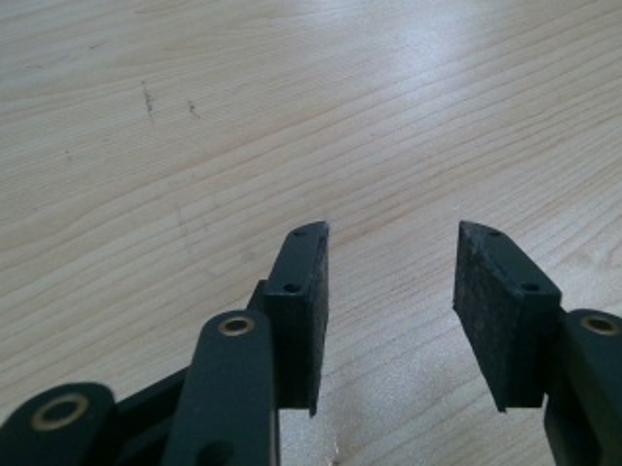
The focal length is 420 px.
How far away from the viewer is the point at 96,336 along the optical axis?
0.158 m

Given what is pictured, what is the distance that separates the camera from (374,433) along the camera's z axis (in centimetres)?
12.5

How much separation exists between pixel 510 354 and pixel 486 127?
5.67 inches

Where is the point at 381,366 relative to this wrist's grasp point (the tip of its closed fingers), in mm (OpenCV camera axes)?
(3, 42, 26)

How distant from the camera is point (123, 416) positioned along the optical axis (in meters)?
0.066

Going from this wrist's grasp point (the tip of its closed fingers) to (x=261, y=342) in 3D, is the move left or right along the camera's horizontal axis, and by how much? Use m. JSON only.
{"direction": "left", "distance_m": 0.028}

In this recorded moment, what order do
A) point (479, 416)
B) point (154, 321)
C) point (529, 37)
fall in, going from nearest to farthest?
point (479, 416) → point (154, 321) → point (529, 37)

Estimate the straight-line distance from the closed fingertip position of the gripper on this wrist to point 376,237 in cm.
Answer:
5.4

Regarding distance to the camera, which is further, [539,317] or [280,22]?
[280,22]

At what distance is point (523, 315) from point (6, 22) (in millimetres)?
370

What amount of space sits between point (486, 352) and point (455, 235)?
3.19 inches

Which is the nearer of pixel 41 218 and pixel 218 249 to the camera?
pixel 218 249

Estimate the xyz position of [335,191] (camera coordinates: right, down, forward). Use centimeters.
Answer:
(1.1, -1.8, 18.1)

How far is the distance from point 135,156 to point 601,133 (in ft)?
0.712

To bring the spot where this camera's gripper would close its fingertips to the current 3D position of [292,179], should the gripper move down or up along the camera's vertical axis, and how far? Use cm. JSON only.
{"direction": "up", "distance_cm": 2.6}

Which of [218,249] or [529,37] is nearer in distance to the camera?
[218,249]

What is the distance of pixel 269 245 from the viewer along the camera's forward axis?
0.170 meters

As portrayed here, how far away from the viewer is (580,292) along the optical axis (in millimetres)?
139

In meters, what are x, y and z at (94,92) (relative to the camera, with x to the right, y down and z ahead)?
(-0.119, -0.078, 0.245)

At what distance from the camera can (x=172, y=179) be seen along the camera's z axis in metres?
0.198

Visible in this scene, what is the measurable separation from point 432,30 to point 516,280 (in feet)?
0.691

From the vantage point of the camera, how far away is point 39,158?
0.219 metres

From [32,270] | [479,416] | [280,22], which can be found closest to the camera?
[479,416]

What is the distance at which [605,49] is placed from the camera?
209 millimetres

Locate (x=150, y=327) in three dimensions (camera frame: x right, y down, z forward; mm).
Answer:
(-57, 34, 157)

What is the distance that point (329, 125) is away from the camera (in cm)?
20.5

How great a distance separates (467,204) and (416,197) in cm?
2.1
